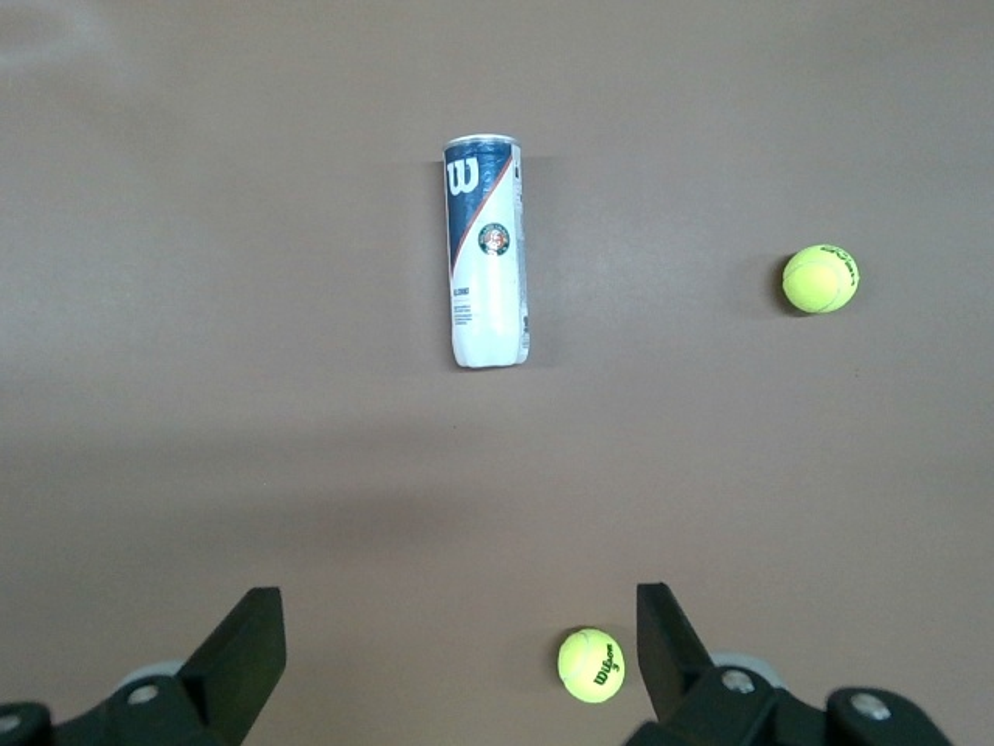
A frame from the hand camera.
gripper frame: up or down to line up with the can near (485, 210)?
up
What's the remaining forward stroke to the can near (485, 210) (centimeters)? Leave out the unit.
40.4
